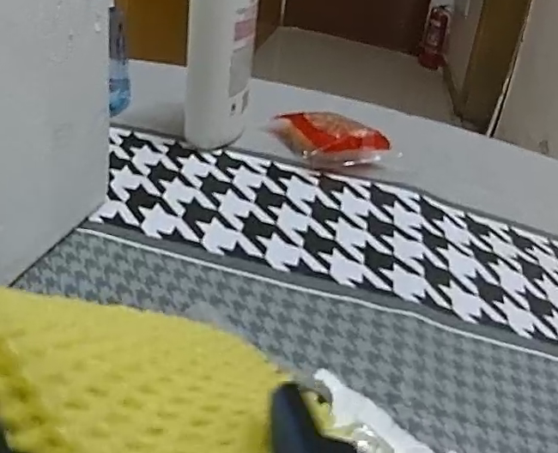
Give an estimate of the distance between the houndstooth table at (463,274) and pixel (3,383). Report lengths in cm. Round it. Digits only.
27
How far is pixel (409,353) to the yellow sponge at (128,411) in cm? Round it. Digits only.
17
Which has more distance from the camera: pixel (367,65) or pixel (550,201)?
pixel (367,65)
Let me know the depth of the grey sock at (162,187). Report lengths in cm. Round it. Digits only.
not visible
